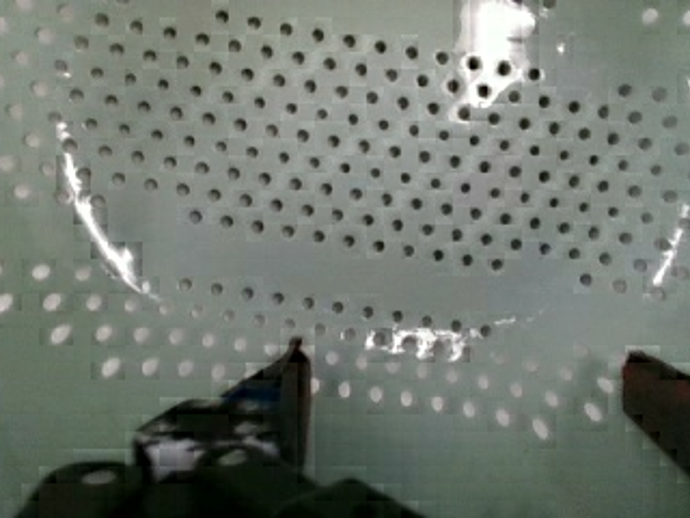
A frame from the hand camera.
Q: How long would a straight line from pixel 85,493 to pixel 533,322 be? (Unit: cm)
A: 13.1cm.
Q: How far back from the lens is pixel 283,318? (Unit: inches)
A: 7.5in.
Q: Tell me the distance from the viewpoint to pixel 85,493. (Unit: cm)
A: 9.4cm.
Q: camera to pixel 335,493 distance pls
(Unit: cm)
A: 8.7cm.
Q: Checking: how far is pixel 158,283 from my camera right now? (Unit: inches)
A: 7.5in.
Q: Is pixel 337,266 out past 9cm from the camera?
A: Yes.
